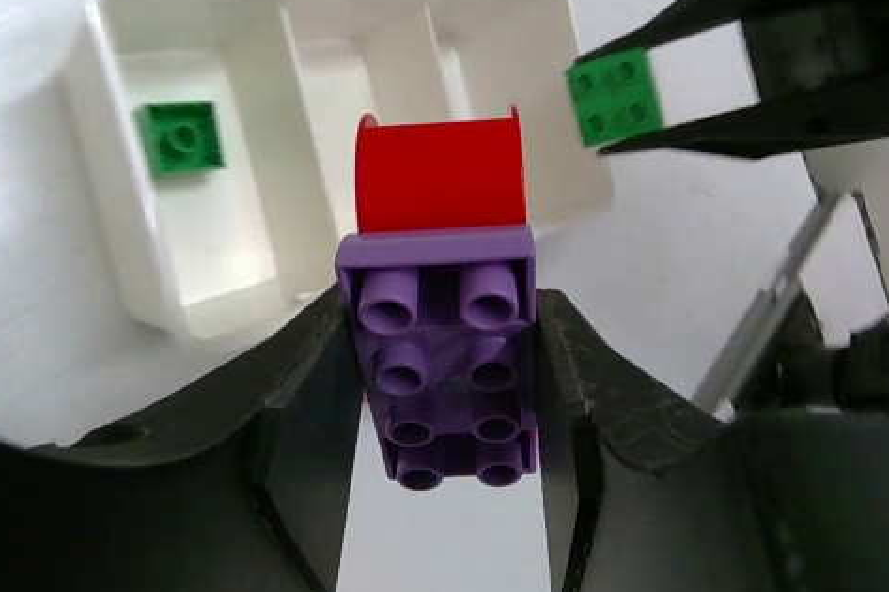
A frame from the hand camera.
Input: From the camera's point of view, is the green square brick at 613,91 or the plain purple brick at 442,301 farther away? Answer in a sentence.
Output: Comparing the green square brick at 613,91 and the plain purple brick at 442,301, the more distant object is the green square brick.
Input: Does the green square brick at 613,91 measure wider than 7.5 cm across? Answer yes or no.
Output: no
